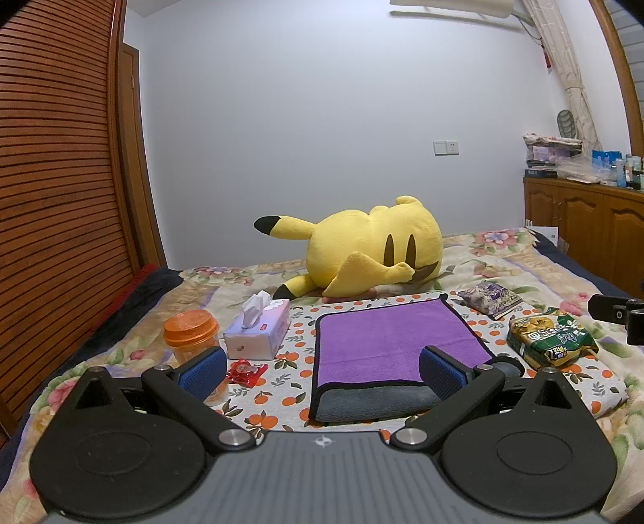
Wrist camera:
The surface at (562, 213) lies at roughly 52 inches from the camera.
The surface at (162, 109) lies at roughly 62 inches from the camera.
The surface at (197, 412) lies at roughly 3 inches from the camera.
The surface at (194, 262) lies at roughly 76 inches from the camera.
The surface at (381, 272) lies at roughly 28 inches from the camera.
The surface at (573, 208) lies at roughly 47 inches from the camera.
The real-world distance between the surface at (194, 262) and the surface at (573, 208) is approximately 95 inches.
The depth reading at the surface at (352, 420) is 14 inches.
